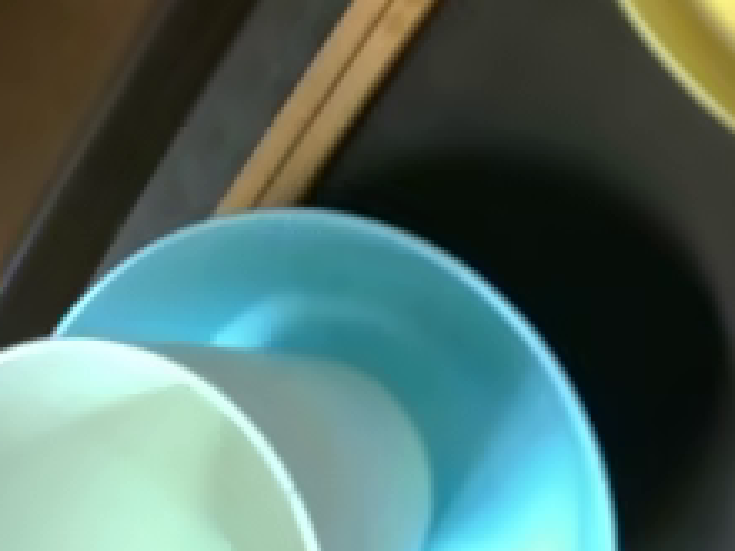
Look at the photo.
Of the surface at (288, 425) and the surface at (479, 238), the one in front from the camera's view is the surface at (288, 425).
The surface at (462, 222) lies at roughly 234 millimeters from the camera.
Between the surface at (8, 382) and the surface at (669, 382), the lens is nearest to the surface at (8, 382).
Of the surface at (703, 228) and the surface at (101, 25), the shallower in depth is the surface at (703, 228).
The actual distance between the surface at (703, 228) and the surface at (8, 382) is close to 134 millimeters.
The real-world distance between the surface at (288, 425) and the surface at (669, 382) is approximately 90 millimeters.
